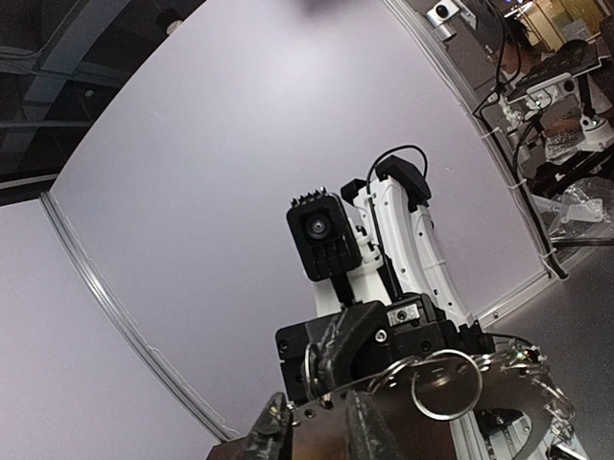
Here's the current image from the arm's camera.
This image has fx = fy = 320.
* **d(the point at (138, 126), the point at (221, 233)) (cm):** 33.4
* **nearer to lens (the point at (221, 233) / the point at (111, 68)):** point at (221, 233)
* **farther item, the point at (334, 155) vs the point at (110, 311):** point at (110, 311)
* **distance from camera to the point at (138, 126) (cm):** 65.9
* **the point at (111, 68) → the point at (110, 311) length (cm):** 253.2
